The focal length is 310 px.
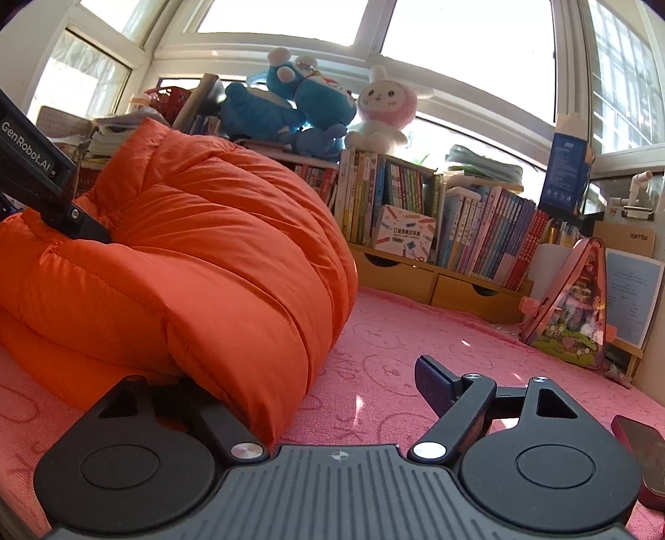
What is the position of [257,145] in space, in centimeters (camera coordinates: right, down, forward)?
(-18.2, -30.9, 62.1)

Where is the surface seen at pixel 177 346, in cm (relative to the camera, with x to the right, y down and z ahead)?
(-4.5, 1.7, 7.8)

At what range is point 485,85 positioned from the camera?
0.741 m

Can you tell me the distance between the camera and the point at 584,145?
0.547 m

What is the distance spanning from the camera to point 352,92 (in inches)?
29.36

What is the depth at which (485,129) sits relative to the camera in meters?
0.767

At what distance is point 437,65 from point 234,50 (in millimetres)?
610

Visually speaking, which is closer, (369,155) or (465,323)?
(465,323)

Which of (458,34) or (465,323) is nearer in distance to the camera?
(465,323)

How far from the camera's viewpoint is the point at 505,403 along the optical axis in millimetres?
80

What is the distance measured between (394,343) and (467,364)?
0.313 feet

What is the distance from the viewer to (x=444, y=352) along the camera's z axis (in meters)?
0.379

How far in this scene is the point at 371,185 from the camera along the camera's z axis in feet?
2.237

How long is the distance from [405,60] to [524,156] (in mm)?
466

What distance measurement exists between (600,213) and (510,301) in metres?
0.390

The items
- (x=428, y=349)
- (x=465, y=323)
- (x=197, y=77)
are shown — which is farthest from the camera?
(x=197, y=77)

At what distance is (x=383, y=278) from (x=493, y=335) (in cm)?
25.1

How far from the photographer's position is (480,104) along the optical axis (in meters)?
0.731

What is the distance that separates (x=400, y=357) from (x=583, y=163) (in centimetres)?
71.1

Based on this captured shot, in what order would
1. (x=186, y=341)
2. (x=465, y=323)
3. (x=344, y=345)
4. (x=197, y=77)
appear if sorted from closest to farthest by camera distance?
1. (x=186, y=341)
2. (x=344, y=345)
3. (x=465, y=323)
4. (x=197, y=77)

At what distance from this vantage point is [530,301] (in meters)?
0.543

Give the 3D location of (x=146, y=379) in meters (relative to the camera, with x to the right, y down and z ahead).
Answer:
(-0.060, 0.029, 0.080)
